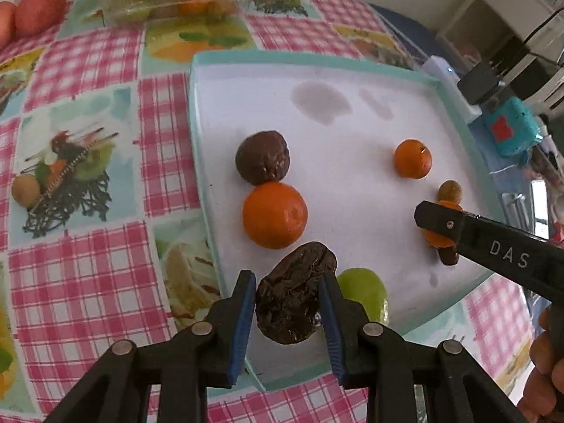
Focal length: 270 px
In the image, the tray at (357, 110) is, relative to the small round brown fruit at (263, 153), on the right.
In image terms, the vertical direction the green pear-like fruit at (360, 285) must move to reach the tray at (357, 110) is up.
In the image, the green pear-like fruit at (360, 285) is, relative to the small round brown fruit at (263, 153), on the right.
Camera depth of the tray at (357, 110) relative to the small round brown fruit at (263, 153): farther.
